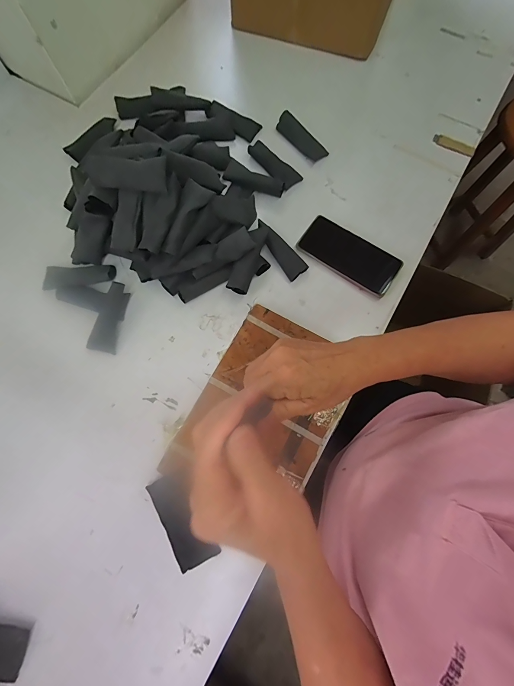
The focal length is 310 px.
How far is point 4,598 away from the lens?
37.9 centimetres

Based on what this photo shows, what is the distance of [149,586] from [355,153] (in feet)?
2.426

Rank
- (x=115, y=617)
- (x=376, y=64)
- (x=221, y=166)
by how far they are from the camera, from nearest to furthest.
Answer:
(x=115, y=617) < (x=221, y=166) < (x=376, y=64)

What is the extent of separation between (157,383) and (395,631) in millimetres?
369

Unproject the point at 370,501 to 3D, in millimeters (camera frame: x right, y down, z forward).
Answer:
(116, 162, 314)

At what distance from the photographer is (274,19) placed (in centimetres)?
62.6

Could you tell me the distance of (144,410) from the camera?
0.442m

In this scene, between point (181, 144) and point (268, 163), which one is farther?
point (268, 163)

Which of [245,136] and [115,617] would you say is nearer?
[115,617]

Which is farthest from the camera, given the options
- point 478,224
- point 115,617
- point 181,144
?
point 478,224

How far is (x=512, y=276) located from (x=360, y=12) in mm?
1330

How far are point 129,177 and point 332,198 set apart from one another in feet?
1.100

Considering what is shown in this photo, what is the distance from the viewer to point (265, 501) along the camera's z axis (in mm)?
179

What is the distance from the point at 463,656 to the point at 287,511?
13.3 cm

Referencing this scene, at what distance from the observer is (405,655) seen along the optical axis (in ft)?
0.639

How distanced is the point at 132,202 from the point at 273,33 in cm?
55.9

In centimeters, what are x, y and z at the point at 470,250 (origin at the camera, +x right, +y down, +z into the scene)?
(92.8, -40.1, 133.3)

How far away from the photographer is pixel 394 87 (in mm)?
621

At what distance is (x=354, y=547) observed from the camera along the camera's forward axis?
0.967 feet

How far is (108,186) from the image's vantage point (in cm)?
41.4

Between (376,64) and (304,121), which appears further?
(376,64)

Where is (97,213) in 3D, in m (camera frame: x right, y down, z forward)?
(-0.228, -0.184, 0.438)

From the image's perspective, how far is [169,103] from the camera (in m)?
0.566
